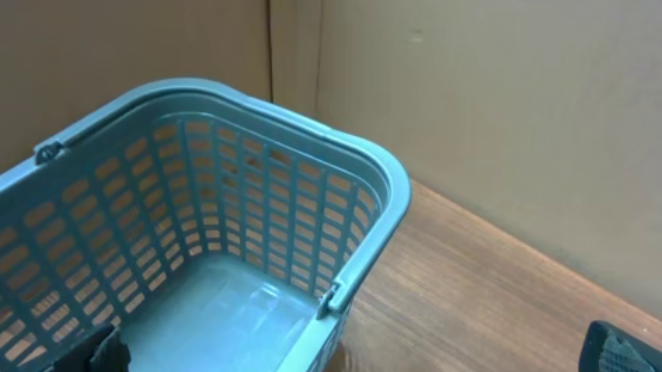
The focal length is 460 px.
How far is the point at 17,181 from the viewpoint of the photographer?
0.379 meters

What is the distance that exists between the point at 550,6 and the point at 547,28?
0.089ft

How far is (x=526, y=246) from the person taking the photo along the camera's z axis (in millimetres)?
714

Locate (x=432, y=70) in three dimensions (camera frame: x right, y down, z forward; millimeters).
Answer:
(157, -176, 690)

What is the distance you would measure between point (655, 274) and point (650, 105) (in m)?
0.253

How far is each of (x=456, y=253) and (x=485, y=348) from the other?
15.8 cm

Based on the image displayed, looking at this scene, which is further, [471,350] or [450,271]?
[450,271]

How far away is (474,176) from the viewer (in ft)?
2.411

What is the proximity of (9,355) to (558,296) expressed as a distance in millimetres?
668

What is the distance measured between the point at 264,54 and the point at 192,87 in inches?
10.72

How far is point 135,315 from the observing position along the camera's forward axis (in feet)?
1.813

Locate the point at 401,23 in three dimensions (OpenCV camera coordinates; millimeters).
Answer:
(108, -247, 685)

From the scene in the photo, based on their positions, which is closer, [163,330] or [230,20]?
[163,330]

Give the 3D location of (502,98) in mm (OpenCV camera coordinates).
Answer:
(246, -124, 637)

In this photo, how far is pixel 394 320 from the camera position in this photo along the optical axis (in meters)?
0.607

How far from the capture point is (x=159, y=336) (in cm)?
54.4

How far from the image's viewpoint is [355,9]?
72.9 cm

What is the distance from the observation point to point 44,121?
0.505m

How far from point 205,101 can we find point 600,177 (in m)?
0.519

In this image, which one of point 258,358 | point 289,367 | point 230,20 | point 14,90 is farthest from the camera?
point 230,20

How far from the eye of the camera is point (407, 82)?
0.732 meters

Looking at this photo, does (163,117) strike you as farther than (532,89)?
No

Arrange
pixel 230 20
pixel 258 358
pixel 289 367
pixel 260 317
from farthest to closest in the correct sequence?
pixel 230 20, pixel 260 317, pixel 258 358, pixel 289 367
